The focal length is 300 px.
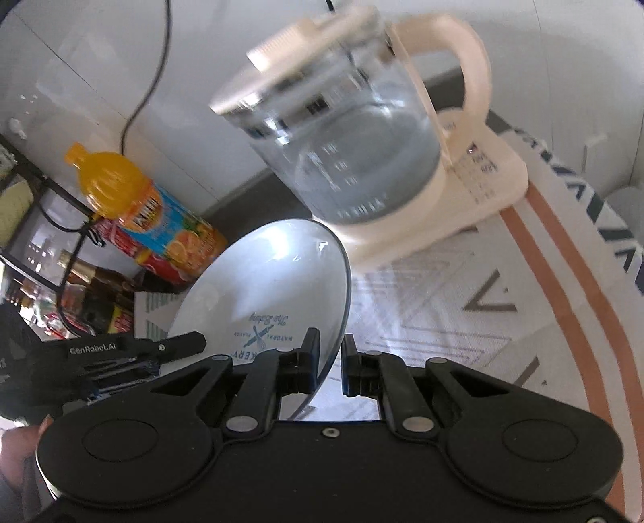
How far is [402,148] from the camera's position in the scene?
21.1 cm

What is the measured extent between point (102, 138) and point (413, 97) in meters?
0.417

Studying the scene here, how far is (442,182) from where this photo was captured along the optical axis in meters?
0.260

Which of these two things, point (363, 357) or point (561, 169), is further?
point (561, 169)

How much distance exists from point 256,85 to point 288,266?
0.124 m

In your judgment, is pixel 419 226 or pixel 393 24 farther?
pixel 419 226

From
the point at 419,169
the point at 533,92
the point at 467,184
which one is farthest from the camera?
the point at 533,92

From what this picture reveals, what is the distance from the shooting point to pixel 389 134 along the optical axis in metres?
0.200

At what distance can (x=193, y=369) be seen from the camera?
7.9cm

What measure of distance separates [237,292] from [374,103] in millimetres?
169

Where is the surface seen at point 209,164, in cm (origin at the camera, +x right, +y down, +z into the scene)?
(-18.1, -15.2, 40.1)

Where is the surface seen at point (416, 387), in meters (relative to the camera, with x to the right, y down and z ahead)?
(0.022, 0.032, 0.072)

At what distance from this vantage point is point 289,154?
0.213 m

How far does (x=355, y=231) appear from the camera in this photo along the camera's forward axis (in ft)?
0.898

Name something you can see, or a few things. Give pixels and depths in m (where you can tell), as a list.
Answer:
- orange juice bottle [141,205]: 0.330 m
- glass kettle [345,148]

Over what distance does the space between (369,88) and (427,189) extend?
0.105 m

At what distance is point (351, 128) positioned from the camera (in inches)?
7.54

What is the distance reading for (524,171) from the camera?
231 millimetres
